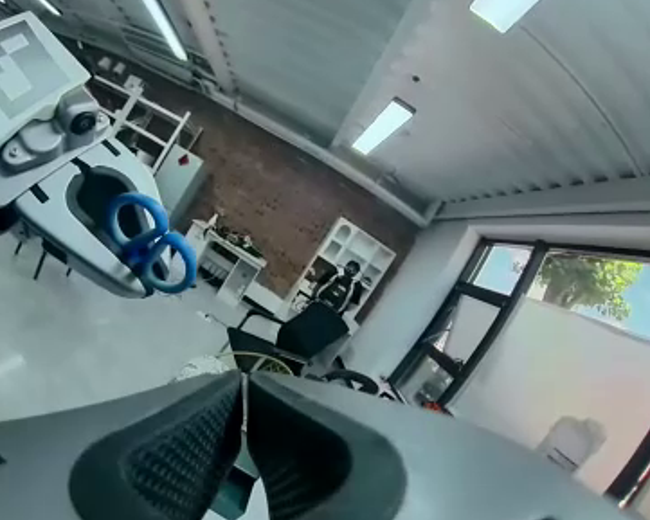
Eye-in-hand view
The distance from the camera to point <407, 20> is 1.54 m.
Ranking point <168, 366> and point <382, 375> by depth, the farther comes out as point <382, 375>.
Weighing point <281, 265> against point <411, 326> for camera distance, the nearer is point <411, 326>.
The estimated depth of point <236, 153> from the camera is 4.54 m.
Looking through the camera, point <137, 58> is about 3.78 m away.
